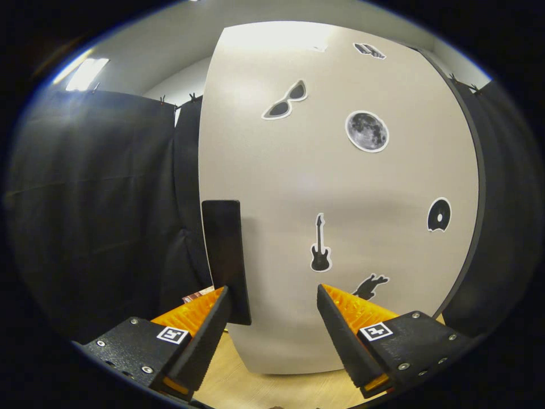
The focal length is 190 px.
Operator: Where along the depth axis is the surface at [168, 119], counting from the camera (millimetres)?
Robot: 919
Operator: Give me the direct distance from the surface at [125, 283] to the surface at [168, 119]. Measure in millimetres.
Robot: 1097
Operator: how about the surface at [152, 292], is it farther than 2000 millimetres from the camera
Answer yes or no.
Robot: no
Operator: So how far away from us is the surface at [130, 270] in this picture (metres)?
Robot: 0.662
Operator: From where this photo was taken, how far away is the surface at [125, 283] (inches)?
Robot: 24.2
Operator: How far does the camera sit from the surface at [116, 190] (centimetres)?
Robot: 64.6
